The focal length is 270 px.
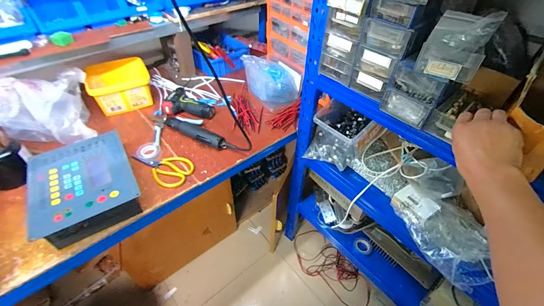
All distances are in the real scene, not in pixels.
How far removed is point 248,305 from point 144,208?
742mm

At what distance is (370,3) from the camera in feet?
1.687

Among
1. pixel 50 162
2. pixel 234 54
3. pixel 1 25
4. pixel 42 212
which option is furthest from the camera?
pixel 234 54

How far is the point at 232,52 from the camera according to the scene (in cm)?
110.3

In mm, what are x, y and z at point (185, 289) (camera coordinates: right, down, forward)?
(-375, 590, 1150)

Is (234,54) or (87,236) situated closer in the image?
(87,236)

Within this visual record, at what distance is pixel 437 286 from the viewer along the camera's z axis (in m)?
0.803

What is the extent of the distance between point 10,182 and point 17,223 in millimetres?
132

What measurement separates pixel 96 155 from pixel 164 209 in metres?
0.209

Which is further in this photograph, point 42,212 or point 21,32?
point 21,32

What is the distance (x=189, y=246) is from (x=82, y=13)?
0.946m

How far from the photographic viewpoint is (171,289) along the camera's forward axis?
114.1 cm

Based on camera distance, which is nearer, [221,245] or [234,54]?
[234,54]

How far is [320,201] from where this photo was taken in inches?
43.67

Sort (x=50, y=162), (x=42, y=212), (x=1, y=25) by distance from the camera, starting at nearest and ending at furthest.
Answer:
1. (x=42, y=212)
2. (x=50, y=162)
3. (x=1, y=25)

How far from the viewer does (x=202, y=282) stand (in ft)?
3.839

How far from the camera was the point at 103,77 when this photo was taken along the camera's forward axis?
0.864 m

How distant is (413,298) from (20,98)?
4.114 feet

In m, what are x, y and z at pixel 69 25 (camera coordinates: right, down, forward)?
(-0.587, -0.371, 0.772)

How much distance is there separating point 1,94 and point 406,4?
0.890 metres

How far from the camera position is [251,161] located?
0.819 metres

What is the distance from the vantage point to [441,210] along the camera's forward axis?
701 mm

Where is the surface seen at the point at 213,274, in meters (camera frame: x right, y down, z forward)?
(-0.262, 0.546, 1.192)
